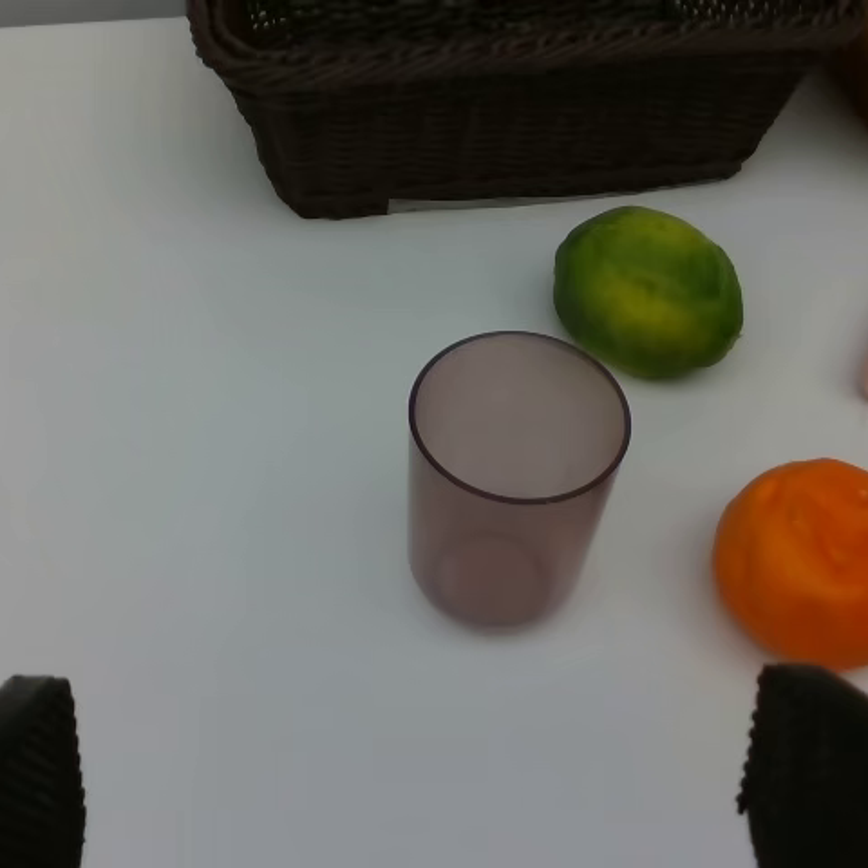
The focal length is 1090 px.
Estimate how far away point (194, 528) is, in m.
0.412
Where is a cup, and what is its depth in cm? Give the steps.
Location: (519, 416)
Opposite edges: (519, 333), (519, 624)
Size in the image = 624 - 333 = 291 px
Actual size: about 10.1 cm
Depth = focal length * actual size / size in the image = 1090 * 10.1 / 291 = 37.8 cm
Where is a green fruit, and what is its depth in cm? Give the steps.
Location: (648, 293)
Opposite edges: (560, 249), (736, 337)
Size in the image = sqrt((736 - 560)^2 + (337 - 249)^2) = 197 px
Actual size: about 8.0 cm
Depth = focal length * actual size / size in the image = 1090 * 8.0 / 197 = 44.3 cm
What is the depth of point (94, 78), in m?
0.581
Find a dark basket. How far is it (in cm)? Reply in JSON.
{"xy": [375, 103], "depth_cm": 45.5}
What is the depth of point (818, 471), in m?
0.365
